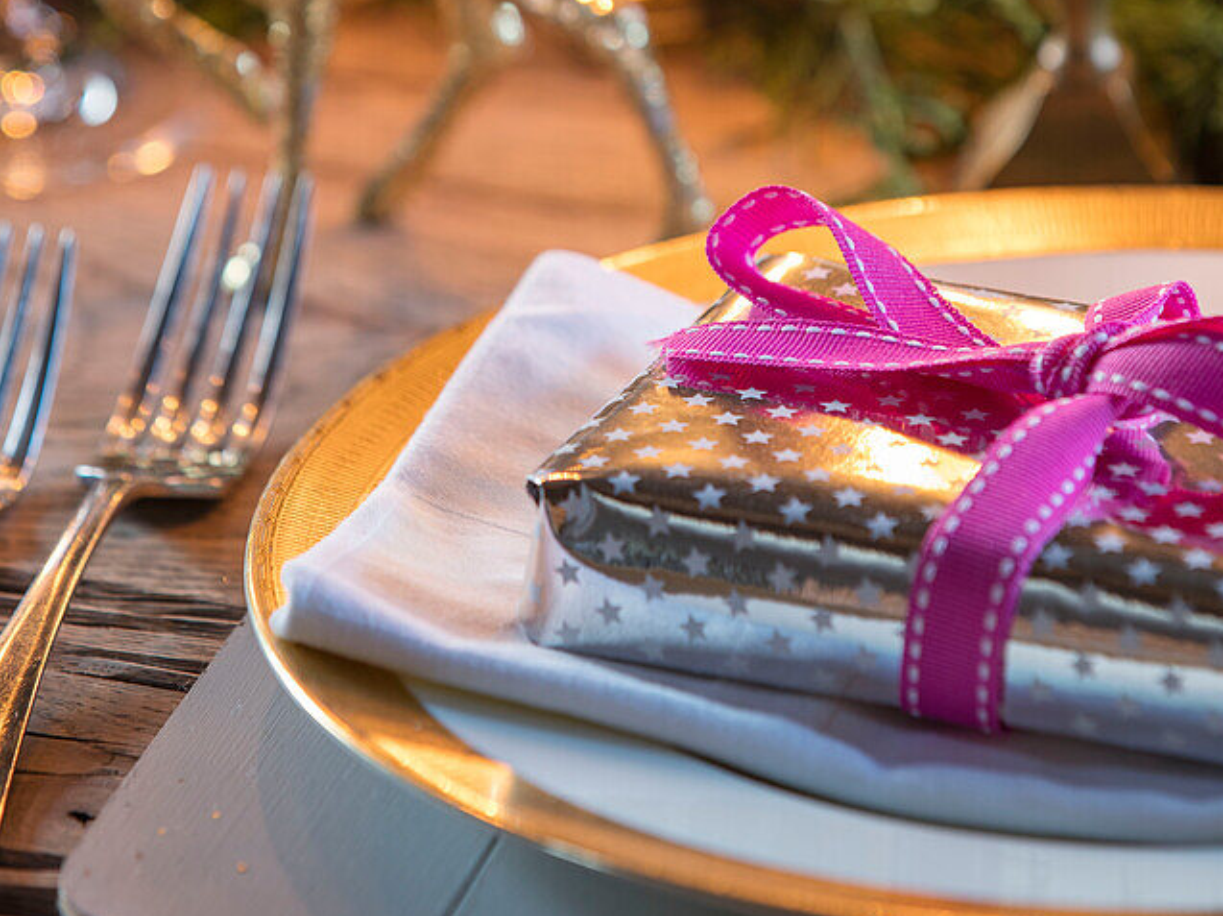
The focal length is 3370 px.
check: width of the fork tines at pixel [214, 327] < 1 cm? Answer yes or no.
no
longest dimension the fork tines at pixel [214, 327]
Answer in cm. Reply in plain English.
It comes to about 6 cm.
